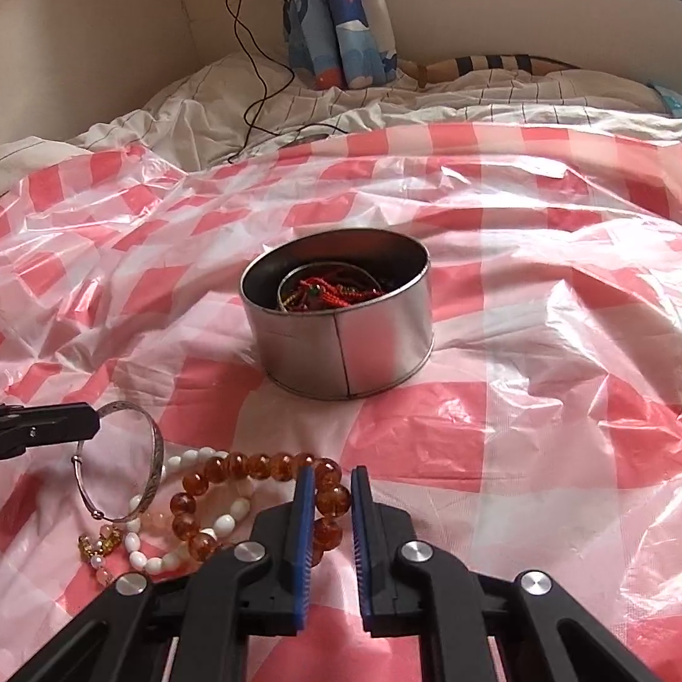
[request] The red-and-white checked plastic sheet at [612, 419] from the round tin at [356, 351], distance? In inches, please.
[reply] 5 inches
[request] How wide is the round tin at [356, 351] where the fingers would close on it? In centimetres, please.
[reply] 9 centimetres
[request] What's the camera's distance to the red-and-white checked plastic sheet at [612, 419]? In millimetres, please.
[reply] 127 millimetres
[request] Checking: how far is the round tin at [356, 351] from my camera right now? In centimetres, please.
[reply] 17 centimetres
